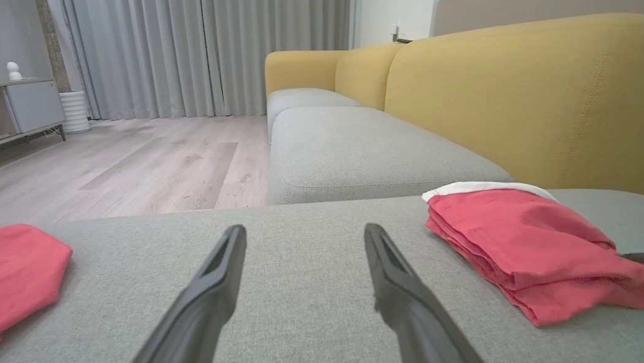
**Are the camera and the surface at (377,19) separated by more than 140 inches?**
No.

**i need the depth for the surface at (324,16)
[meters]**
~3.411 meters.

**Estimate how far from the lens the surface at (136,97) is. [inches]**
~130.3 inches.

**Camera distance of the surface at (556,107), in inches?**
~27.0 inches.

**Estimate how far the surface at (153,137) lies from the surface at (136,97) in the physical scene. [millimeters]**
~1203 millimeters.

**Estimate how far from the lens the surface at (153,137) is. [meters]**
~2.484 meters.

